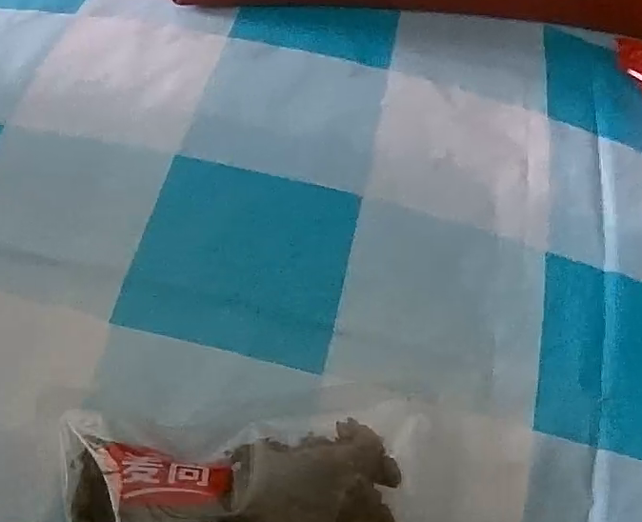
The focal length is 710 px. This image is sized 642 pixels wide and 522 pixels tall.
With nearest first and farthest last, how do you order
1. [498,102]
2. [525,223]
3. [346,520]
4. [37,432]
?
[346,520]
[37,432]
[525,223]
[498,102]

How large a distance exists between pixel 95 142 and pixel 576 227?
0.485 ft

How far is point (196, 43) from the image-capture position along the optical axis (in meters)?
0.234

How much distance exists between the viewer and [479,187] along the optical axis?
0.214 m

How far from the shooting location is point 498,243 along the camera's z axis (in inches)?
8.03

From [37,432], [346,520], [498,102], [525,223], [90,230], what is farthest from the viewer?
[498,102]

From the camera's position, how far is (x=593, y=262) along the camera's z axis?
0.676 feet

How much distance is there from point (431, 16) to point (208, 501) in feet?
0.652

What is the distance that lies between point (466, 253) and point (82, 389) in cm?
11.0

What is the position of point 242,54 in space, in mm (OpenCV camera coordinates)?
(-25, -70, 233)

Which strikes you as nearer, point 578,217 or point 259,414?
point 259,414

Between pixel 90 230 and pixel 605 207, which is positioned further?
pixel 605 207

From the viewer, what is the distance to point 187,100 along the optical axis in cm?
21.9

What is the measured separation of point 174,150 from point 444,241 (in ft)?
0.270

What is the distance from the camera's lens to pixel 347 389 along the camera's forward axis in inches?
6.85

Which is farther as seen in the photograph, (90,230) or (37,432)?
(90,230)

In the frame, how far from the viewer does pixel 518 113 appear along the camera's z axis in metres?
0.235

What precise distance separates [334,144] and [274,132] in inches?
0.72

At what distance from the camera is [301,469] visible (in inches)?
5.52

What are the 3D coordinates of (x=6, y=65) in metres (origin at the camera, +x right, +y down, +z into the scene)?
(-0.104, -0.071, 0.221)

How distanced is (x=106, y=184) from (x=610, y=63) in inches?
7.73

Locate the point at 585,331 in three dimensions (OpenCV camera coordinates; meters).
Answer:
(0.075, 0.018, 0.193)

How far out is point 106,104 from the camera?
21.4 centimetres
